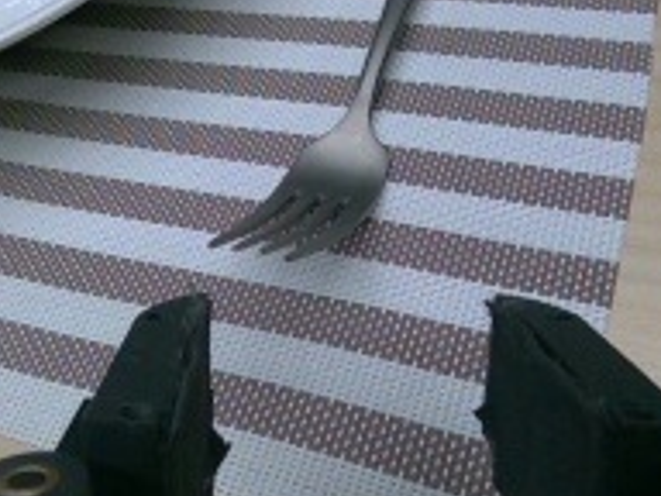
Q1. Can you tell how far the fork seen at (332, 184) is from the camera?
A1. 0.177 m

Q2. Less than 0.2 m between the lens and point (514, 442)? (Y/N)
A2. Y

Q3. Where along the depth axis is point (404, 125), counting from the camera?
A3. 0.190 m

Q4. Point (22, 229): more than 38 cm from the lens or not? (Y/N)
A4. N

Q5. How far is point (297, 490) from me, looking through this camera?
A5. 0.137 m

